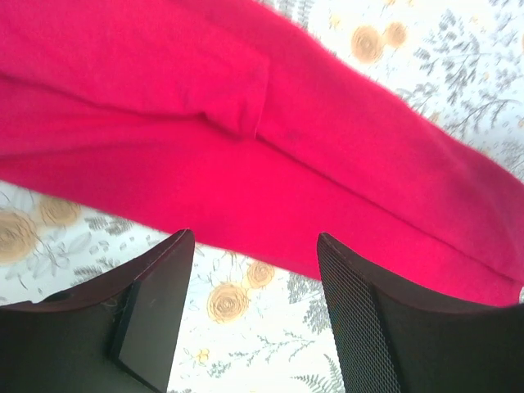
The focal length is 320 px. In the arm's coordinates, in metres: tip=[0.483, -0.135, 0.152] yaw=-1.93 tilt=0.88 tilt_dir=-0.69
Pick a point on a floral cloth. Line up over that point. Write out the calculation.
Floral cloth: at (255, 331)
Going straight down, the gripper lands at: (195, 211)
Error right in the picture ≈ 0.057 m
Error up in the picture ≈ -0.117 m
Picture right, in the arm's axes = (cos(yaw), sin(yaw)) = (cos(-1.93), sin(-1.93)) = (-0.352, -0.936)
Picture up, in the arm's axes = (-sin(yaw), cos(yaw)) = (0.936, -0.352)
Move = error right × picture right + error up × picture up = 0.057 × (-0.352, -0.936) + (-0.117) × (0.936, -0.352) = (-0.130, -0.012) m
New position = tip + move = (0.483, -0.135) + (-0.130, -0.012) = (0.353, -0.147) m
Distance to move = √((-0.130)² + (-0.012)²) = 0.131 m
Lined up to begin with (within 0.02 m)? 0.131 ≥ 0.02, so no
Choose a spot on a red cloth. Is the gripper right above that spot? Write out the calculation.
Red cloth: at (169, 115)
Going straight down, the gripper lands at: (195, 211)
Error right in the picture ≈ -0.021 m
Error up in the picture ≈ 0.080 m
Picture right, in the arm's axes = (cos(yaw), sin(yaw)) = (cos(-1.93), sin(-1.93)) = (-0.352, -0.936)
Picture up, in the arm's axes = (-sin(yaw), cos(yaw)) = (0.936, -0.352)
Move = error right × picture right + error up × picture up = -0.021 × (-0.352, -0.936) + 0.080 × (0.936, -0.352) = (0.082, -0.009) m
New position = tip + move = (0.483, -0.135) + (0.082, -0.009) = (0.565, -0.144) m
Distance to move = √(0.082² + (-0.009)²) = 0.082 m
Lined up (within 0.02 m)? 0.082 ≥ 0.02, so no
